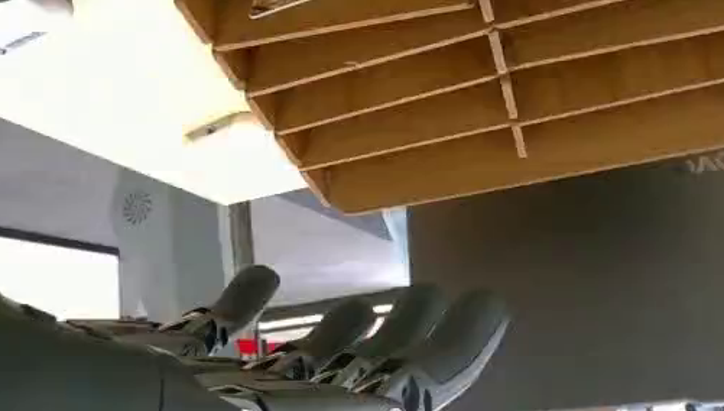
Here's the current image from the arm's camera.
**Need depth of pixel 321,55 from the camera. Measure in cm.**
25.1 centimetres.

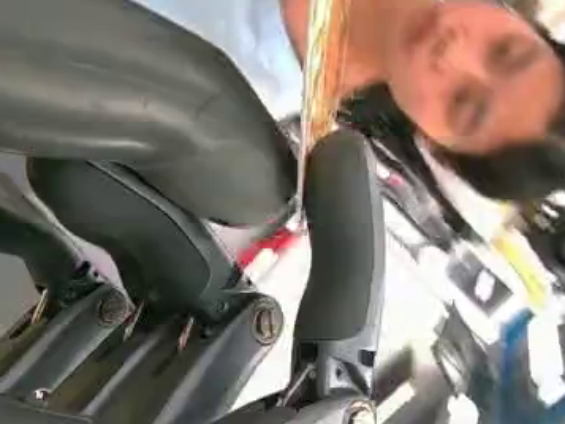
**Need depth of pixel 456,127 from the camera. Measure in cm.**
69.9 centimetres.

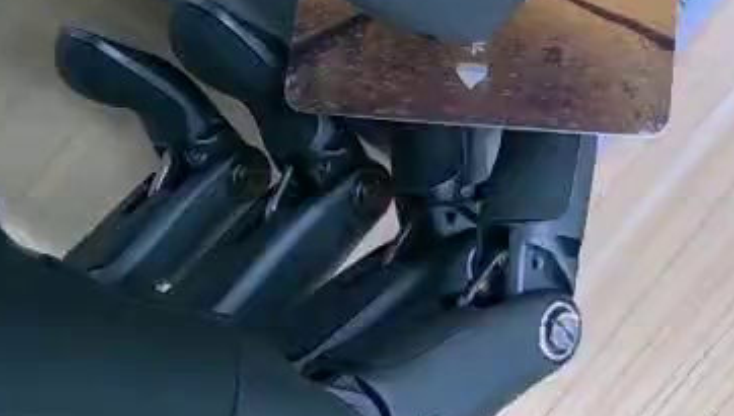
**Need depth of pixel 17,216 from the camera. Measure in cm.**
18.3 centimetres.

